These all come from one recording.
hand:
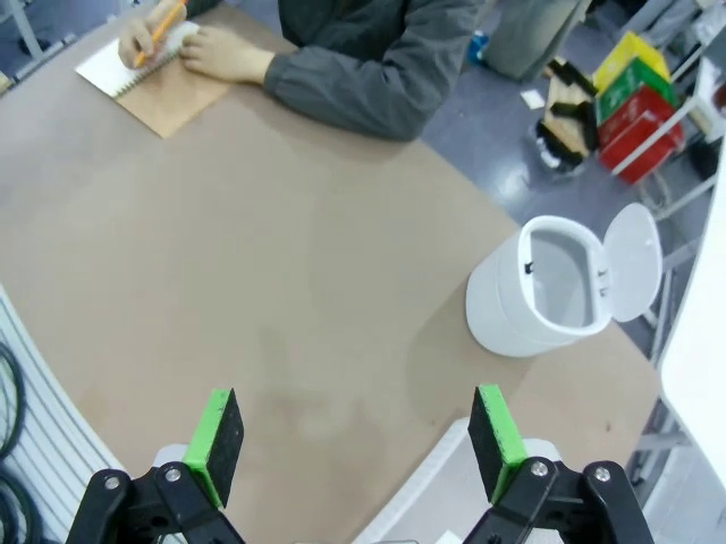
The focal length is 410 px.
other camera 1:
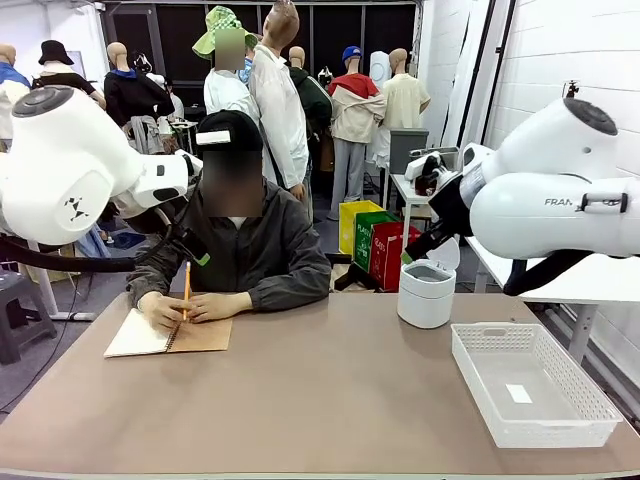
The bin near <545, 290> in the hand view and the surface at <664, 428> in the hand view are 167.3 centimetres apart.
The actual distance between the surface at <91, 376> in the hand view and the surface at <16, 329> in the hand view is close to 29.8 centimetres.
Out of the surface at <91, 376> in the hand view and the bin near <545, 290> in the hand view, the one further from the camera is the bin near <545, 290> in the hand view.
